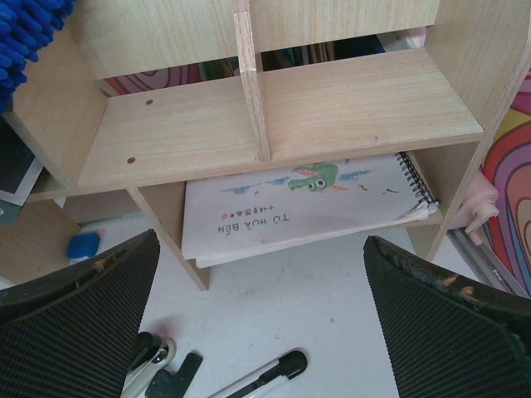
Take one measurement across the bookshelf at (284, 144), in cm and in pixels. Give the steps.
Real span ≈ 39.0 cm
Opposite edges: (27, 144), (489, 144)
Span in pixels = 489 − 27 = 462 px
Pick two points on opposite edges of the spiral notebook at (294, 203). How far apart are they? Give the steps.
Real span ≈ 28.9 cm
Opposite edges: (184, 227), (420, 176)
Span in pixels = √((420 − 184)² + (227 − 176)²) = 241 px
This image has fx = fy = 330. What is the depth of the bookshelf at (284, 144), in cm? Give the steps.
Distance from the camera = focal length × real span ÷ span in pixels = 330 × 39.0 ÷ 462 = 27.9 cm
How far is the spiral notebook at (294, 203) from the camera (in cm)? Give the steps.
Distance from the camera = focal length × real span ÷ span in pixels = 330 × 28.9 ÷ 241 = 39.6 cm
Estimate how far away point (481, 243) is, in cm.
48.1
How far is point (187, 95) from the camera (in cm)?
37.2
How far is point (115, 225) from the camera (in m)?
0.598
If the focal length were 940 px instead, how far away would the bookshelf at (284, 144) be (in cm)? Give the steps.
Distance from the camera = focal length × real span ÷ span in pixels = 940 × 39.0 ÷ 462 = 79.4 cm
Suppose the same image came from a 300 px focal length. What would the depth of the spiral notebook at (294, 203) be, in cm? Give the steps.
Distance from the camera = focal length × real span ÷ span in pixels = 300 × 28.9 ÷ 241 = 36.0 cm
